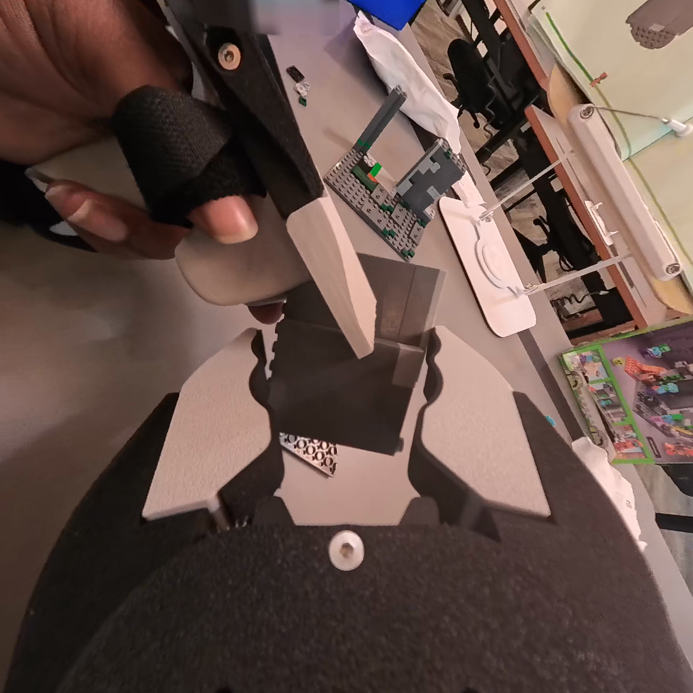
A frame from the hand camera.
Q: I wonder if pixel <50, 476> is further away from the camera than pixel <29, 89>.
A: Yes.
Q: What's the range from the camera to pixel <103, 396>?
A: Approximately 15.1 centimetres.
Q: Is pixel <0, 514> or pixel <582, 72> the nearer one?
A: Pixel <0, 514>.
